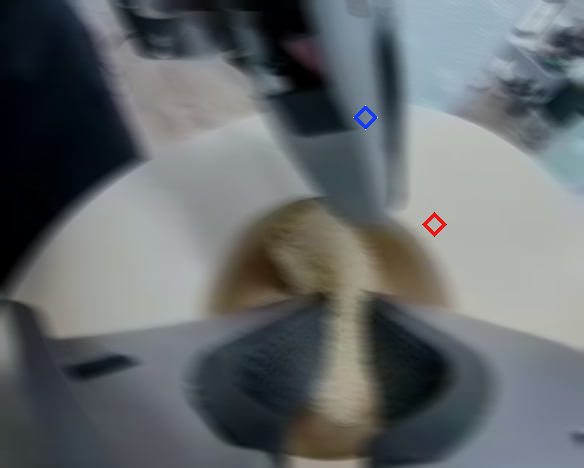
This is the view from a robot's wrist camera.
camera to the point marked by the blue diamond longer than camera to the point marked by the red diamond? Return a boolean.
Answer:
false
